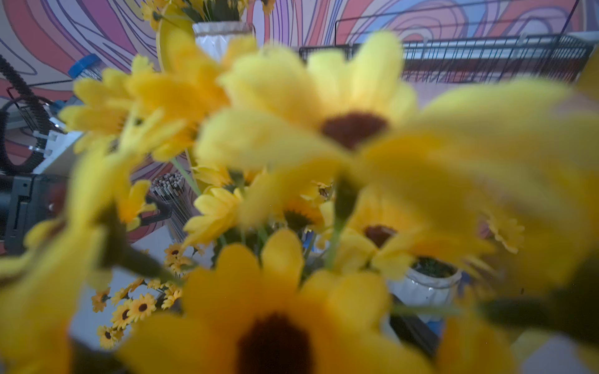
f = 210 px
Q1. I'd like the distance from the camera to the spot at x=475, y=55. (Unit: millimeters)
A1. around 368 mm

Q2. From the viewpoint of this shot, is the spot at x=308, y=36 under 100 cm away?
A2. yes

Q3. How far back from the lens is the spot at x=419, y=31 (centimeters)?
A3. around 43.7 cm

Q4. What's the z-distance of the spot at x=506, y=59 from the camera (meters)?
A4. around 0.349 m

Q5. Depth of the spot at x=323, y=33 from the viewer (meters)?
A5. around 0.552 m

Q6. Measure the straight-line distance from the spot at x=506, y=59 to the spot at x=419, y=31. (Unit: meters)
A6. around 0.165 m

